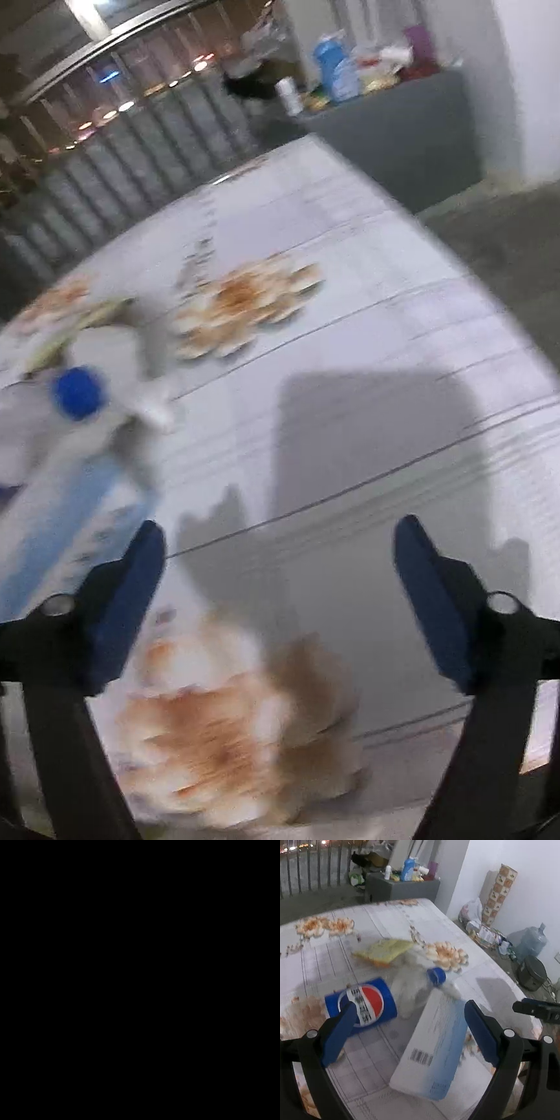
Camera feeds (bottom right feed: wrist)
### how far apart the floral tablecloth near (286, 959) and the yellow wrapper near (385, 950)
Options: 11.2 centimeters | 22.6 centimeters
22.6 centimeters

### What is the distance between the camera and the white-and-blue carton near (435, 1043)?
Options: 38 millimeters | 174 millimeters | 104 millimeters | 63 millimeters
174 millimeters

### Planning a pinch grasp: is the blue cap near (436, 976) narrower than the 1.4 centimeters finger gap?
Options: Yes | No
No

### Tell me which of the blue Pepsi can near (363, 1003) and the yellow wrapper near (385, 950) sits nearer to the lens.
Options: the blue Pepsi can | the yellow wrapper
the blue Pepsi can

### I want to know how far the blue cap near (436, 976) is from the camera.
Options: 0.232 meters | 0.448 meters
0.232 meters

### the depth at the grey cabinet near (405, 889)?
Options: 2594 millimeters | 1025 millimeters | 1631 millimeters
1025 millimeters

